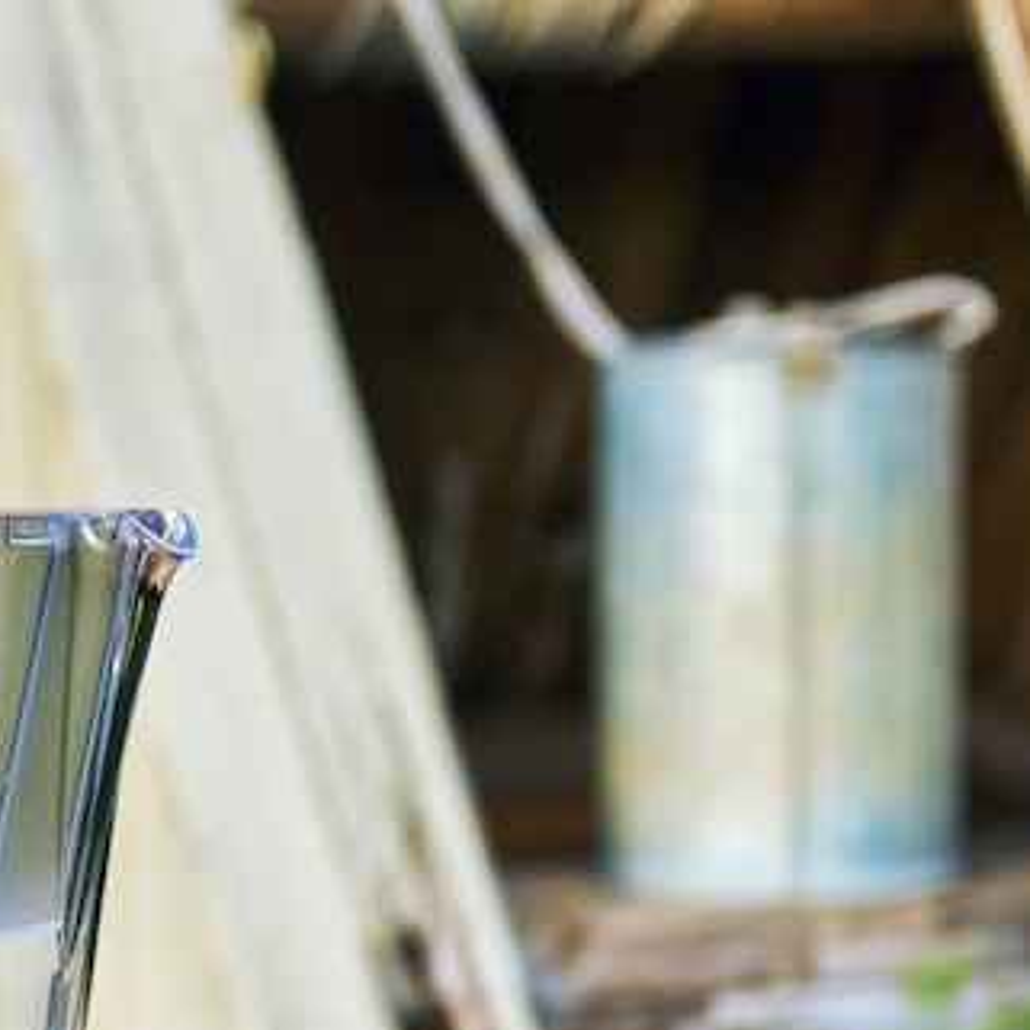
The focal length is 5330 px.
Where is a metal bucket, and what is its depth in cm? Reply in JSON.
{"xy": [784, 601], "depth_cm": 325.6}
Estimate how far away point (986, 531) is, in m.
4.045
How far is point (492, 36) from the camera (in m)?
3.125
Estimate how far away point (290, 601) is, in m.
2.875
